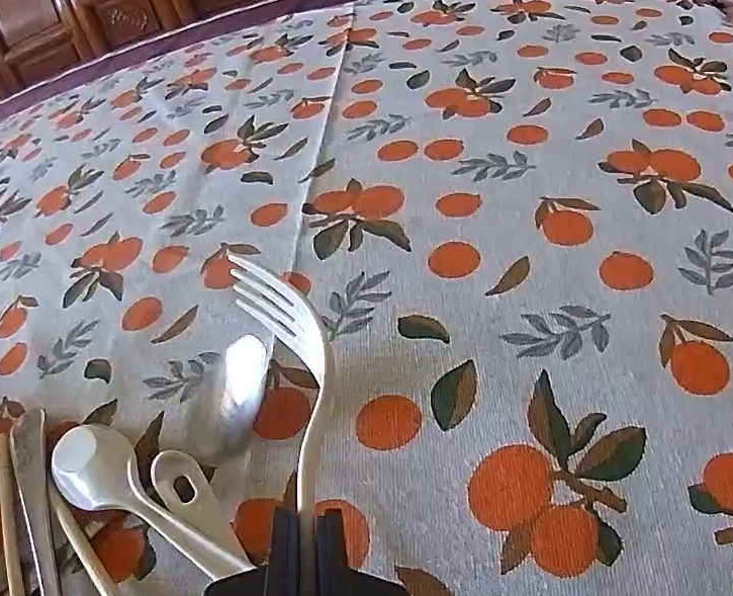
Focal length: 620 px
more distant: the surface at (234, 342) or the surface at (230, 1): the surface at (230, 1)
more distant: the surface at (715, 175) or the surface at (538, 70): the surface at (538, 70)
more distant: the surface at (561, 568) or the surface at (643, 240): the surface at (643, 240)
the surface at (570, 534) observed depth: 152 mm
real distance the surface at (538, 70) to the surface at (230, 1): 981 mm
real distance the surface at (570, 534) to the surface at (715, 175): 184 mm
